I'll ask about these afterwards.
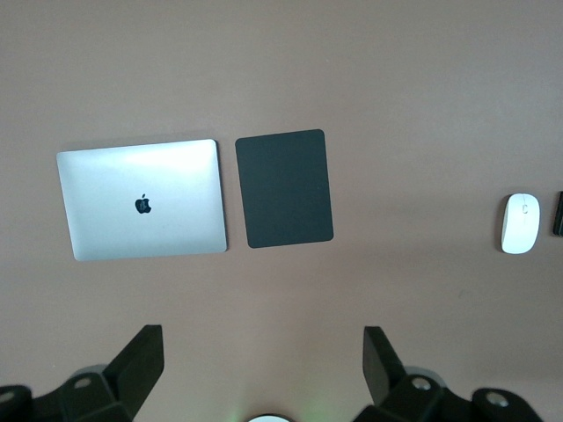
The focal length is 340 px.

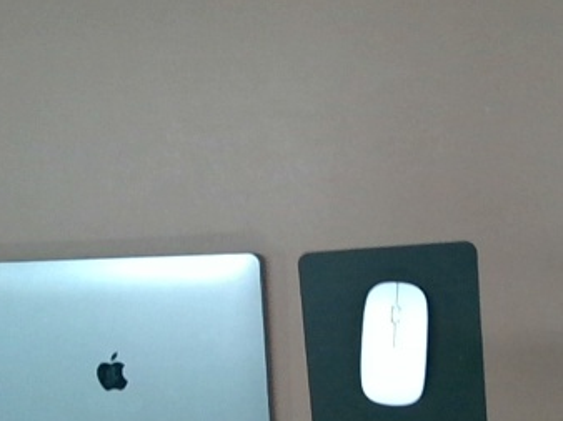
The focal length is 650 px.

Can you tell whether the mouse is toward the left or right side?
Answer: right
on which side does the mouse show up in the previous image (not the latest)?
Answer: right
